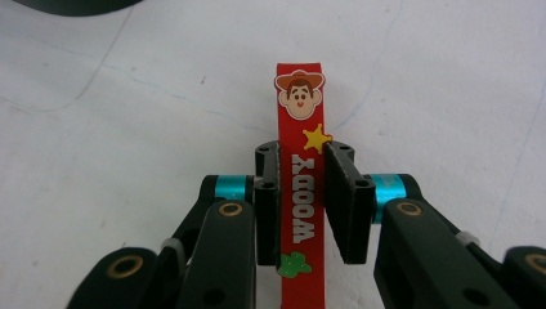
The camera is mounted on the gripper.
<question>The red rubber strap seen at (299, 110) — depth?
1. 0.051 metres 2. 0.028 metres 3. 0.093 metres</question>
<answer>3. 0.093 metres</answer>
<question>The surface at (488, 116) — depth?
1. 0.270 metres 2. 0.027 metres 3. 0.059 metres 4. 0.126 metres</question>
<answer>4. 0.126 metres</answer>
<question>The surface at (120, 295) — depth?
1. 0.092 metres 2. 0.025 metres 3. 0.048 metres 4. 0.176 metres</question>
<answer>3. 0.048 metres</answer>
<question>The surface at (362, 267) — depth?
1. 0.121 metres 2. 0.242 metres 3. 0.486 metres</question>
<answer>1. 0.121 metres</answer>
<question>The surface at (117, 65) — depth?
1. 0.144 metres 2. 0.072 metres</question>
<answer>1. 0.144 metres</answer>
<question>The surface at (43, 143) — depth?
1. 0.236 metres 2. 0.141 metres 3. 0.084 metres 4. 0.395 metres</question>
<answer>2. 0.141 metres</answer>
